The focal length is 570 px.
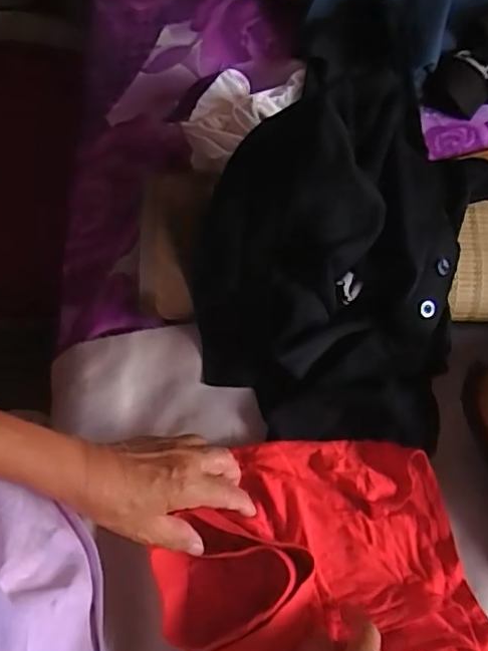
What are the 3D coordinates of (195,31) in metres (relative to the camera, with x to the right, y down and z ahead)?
(-0.054, -0.324, 0.641)

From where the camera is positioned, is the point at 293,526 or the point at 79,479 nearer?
the point at 79,479

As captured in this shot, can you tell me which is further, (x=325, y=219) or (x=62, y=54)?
(x=62, y=54)

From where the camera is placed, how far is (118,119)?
0.62m

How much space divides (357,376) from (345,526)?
0.12 metres

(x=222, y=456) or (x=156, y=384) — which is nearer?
(x=222, y=456)

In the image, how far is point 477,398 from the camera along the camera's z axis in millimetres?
448

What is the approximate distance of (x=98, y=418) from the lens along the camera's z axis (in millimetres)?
494

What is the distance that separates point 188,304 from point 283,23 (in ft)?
1.16

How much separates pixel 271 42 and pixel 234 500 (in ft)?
1.58

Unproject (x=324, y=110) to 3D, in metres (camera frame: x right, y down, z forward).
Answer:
(0.059, -0.157, 0.423)

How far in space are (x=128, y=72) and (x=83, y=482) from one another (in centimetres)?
46.4

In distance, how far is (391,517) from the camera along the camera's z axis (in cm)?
46.5

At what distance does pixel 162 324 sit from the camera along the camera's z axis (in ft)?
1.69

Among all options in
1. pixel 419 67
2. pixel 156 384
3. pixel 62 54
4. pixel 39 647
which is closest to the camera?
pixel 39 647

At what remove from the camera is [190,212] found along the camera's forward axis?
47.3 centimetres

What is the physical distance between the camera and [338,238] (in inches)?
16.70

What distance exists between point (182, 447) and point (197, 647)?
14.0 cm

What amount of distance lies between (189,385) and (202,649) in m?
0.20

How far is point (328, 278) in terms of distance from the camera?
43.9 centimetres

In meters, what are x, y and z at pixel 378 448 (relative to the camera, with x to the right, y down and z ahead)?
(0.111, 0.102, 0.470)

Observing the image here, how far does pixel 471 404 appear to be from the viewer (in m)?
0.45

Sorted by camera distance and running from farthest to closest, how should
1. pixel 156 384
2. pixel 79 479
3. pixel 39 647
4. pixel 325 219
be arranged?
pixel 156 384 → pixel 325 219 → pixel 79 479 → pixel 39 647
